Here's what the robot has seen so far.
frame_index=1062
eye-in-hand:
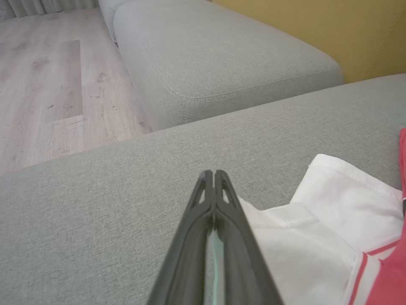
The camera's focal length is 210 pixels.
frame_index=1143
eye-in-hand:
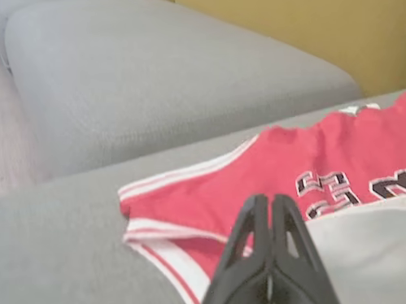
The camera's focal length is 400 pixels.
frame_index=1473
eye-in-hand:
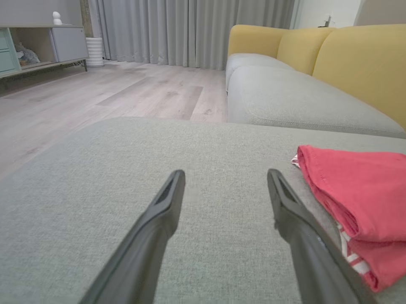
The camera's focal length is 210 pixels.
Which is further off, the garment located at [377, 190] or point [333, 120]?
Point [333, 120].
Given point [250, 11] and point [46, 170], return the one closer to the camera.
Point [46, 170].
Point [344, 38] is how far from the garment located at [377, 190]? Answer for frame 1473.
Roughly 1.329 m.
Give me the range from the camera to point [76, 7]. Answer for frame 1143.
Roughly 1.267 m.
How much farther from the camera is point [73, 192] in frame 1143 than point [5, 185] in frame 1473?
0.120 m.
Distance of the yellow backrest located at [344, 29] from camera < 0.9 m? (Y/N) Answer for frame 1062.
Y.
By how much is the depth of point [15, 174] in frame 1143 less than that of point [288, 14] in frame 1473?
1.924 m.
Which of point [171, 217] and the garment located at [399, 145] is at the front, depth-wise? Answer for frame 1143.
Point [171, 217].
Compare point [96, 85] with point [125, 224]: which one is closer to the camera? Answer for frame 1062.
Point [125, 224].
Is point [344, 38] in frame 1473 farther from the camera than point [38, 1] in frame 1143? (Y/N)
N.
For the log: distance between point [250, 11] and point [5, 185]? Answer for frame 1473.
Roughly 3.745 m.
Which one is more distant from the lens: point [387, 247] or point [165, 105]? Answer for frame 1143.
Point [165, 105].
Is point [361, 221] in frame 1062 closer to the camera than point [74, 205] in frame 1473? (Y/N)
Y.
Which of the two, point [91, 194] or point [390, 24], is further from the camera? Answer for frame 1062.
Point [390, 24].
